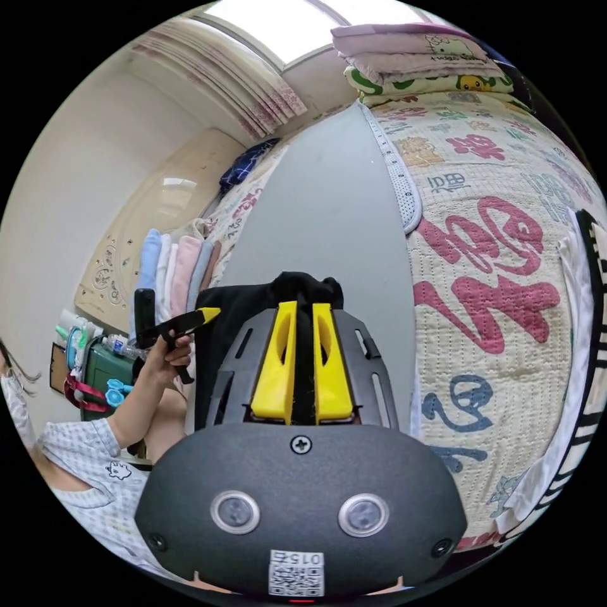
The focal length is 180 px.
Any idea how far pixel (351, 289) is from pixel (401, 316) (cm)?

About 8.6 cm.

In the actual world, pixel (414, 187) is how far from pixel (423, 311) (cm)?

About 27.4 cm.

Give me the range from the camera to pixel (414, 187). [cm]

About 27.6 cm.

